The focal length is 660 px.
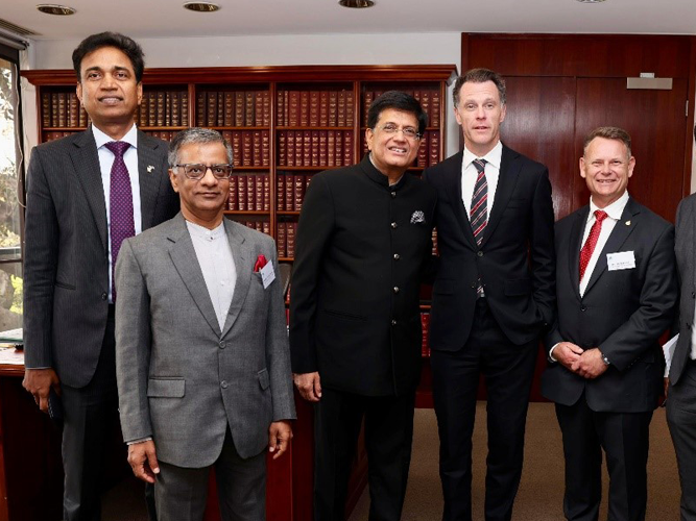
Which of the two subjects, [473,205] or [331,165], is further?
[331,165]

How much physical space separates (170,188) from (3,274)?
4048 mm

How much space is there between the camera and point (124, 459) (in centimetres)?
347

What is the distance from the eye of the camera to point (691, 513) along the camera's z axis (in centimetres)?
217

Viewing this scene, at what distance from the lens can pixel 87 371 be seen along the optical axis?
1.97m

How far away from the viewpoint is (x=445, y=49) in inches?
198

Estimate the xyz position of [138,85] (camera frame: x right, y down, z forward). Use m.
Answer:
(-0.63, -0.54, 2.12)

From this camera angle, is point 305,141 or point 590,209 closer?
point 590,209

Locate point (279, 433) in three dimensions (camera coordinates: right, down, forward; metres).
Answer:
(-0.20, 0.53, 2.05)

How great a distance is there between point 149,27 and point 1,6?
0.93 metres

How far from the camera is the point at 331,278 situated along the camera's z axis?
2309 mm

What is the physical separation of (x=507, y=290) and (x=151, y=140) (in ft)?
4.28

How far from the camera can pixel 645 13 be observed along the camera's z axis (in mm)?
4248

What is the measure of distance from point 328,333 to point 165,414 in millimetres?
626

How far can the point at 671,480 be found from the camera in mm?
3256

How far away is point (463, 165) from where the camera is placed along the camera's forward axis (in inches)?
98.1

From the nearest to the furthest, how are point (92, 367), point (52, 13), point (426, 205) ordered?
point (92, 367) < point (426, 205) < point (52, 13)

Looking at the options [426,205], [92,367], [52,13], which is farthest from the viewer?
[52,13]

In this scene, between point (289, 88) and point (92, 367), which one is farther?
point (289, 88)

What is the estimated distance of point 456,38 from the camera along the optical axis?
4998 millimetres

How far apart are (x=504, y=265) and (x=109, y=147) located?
1363 mm

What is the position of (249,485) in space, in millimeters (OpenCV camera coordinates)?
(-284, 669, 2009)

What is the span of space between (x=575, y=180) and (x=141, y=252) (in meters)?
3.93
